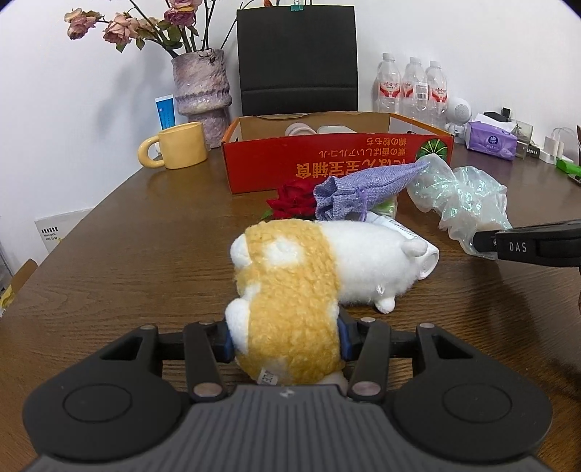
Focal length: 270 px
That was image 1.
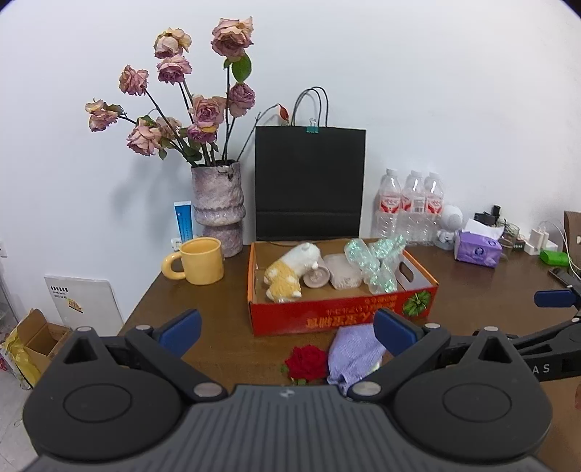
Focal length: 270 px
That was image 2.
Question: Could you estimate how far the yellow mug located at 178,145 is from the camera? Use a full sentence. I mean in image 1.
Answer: Seen from the camera, the yellow mug located at 178,145 lies at a depth of 18.0 inches.

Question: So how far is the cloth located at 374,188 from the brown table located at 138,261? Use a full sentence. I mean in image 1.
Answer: The estimated distance from the brown table located at 138,261 to the cloth located at 374,188 is 8.9 inches.

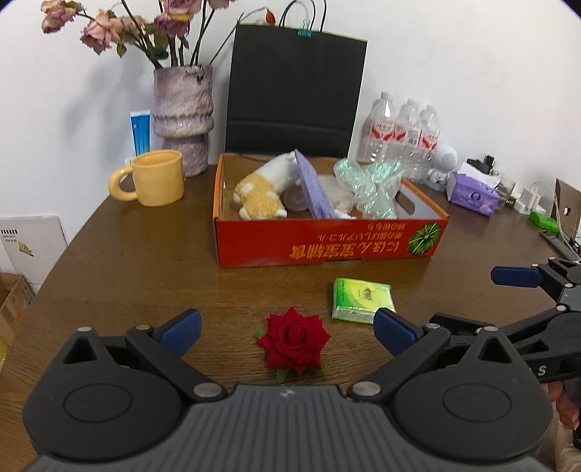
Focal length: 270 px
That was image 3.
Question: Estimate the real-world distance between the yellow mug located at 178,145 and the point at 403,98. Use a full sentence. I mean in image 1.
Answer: The direct distance between the yellow mug located at 178,145 and the point at 403,98 works out to 21.9 inches.

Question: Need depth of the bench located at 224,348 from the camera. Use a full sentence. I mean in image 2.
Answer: Looking through the camera, the bench located at 224,348 is about 15.7 inches away.

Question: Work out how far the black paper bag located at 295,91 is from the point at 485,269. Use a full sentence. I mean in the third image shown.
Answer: The point at 485,269 lies at a distance from the black paper bag located at 295,91 of about 18.6 inches.

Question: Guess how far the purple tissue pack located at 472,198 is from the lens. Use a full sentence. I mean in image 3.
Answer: Looking through the camera, the purple tissue pack located at 472,198 is about 22.5 inches away.

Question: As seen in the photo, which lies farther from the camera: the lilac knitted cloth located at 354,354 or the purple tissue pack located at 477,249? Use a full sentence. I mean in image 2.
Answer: For the lilac knitted cloth located at 354,354 versus the purple tissue pack located at 477,249, the deeper object is the purple tissue pack.

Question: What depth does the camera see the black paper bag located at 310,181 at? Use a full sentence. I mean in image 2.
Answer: The distance from the camera to the black paper bag located at 310,181 comes out to 23.9 inches.

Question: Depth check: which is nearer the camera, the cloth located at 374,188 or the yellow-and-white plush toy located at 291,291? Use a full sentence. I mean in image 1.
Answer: The nearer to the camera, of the cloth located at 374,188 and the yellow-and-white plush toy located at 291,291, is the yellow-and-white plush toy.

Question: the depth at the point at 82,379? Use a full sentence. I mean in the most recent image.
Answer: Measured from the camera, the point at 82,379 is 2.0 inches away.

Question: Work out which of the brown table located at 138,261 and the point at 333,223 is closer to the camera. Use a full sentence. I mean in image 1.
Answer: Between the point at 333,223 and the brown table located at 138,261, the nearer to the camera turns out to be the point at 333,223.

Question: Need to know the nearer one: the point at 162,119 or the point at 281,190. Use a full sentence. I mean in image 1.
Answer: Comparing how far the point at 162,119 and the point at 281,190 are from the camera, the nearer is the point at 281,190.

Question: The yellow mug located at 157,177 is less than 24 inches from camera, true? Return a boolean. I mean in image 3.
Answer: true

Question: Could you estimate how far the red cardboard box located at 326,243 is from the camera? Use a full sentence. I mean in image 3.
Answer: Relative to the camera, the red cardboard box located at 326,243 sits at a depth of 12.9 inches.

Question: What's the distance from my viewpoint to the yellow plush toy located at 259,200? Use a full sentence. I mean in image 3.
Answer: Seen from the camera, the yellow plush toy located at 259,200 lies at a depth of 14.3 inches.

